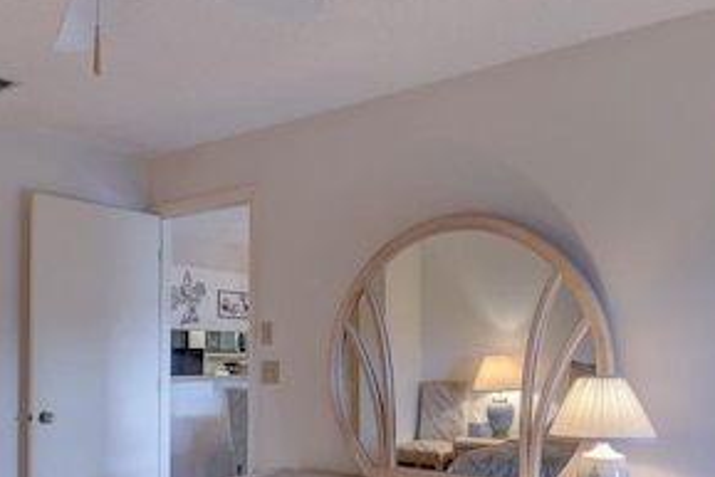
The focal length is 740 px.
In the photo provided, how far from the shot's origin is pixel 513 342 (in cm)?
274

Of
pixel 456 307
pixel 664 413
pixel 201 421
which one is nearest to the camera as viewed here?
pixel 664 413

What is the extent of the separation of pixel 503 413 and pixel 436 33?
1.37 m

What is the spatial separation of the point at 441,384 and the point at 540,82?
1.18 metres

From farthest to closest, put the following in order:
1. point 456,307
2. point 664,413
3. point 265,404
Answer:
point 265,404, point 456,307, point 664,413

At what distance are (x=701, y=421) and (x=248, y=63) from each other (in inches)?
80.9

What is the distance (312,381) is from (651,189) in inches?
64.0

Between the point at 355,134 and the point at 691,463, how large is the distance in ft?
6.26

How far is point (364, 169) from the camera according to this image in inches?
132

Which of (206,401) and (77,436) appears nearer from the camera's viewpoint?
(77,436)

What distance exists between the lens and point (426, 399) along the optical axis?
9.57ft

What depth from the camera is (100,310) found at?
3781 millimetres

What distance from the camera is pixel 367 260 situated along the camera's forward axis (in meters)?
3.26

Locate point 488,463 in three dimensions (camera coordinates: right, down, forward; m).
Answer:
(0.49, 0.84, 2.71)

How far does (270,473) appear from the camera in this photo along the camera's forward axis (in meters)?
3.26

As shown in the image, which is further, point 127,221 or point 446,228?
point 127,221

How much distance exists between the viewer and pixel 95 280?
3784 millimetres

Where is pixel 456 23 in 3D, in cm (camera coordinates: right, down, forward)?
(32, -70, 266)

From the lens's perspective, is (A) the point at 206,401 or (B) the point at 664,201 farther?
(A) the point at 206,401

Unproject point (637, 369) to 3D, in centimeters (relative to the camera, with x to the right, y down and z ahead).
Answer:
(94, 46, 255)

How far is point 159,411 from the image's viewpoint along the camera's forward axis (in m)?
4.02

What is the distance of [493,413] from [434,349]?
35cm

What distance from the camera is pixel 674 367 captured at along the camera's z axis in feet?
8.14
